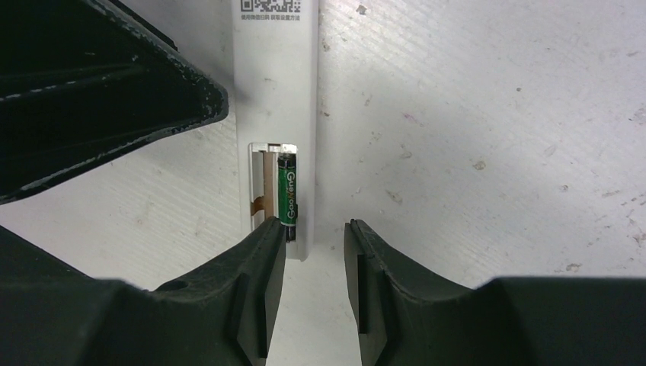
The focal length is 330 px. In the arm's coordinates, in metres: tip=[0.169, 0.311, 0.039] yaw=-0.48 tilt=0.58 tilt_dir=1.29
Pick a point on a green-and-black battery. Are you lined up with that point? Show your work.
Green-and-black battery: pixel (288, 191)
Spot straight below the gripper: (322, 198)
Error right in the picture ≈ -0.014 m
Error up in the picture ≈ 0.011 m
Picture right, in the arm's axes = (cos(yaw), sin(yaw)) = (cos(-0.48), sin(-0.48)) = (0.887, -0.462)
Picture up, in the arm's axes = (-sin(yaw), cos(yaw)) = (0.462, 0.887)
Move = error right × picture right + error up × picture up = -0.014 × (0.887, -0.462) + 0.011 × (0.462, 0.887) = (-0.007, 0.016) m
New position = tip + move = (0.169, 0.311) + (-0.007, 0.016) = (0.162, 0.327) m
Distance to move = √((-0.007)² + 0.016²) = 0.017 m
Lined up (within 0.02 m)? 0.017 < 0.02, so yes
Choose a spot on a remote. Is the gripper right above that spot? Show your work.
Remote: pixel (277, 76)
Spot straight below the gripper: (322, 198)
Error right in the picture ≈ -0.017 m
Error up in the picture ≈ 0.063 m
Picture right, in the arm's axes = (cos(yaw), sin(yaw)) = (cos(-0.48), sin(-0.48)) = (0.887, -0.462)
Picture up, in the arm's axes = (-sin(yaw), cos(yaw)) = (0.462, 0.887)
Move = error right × picture right + error up × picture up = -0.017 × (0.887, -0.462) + 0.063 × (0.462, 0.887) = (0.014, 0.064) m
New position = tip + move = (0.169, 0.311) + (0.014, 0.064) = (0.183, 0.375) m
Distance to move = √(0.014² + 0.064²) = 0.066 m
Lined up (within 0.02 m)? 0.066 ≥ 0.02, so no
